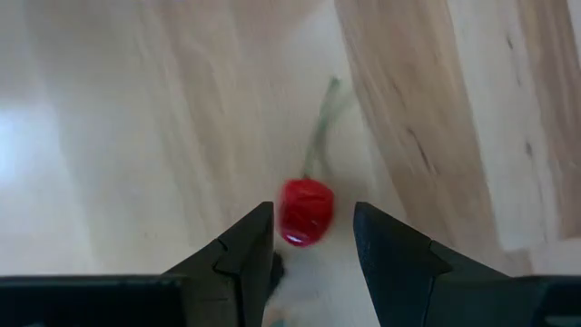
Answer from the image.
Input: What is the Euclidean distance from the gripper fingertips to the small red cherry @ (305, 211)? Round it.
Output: about 1 centimetre
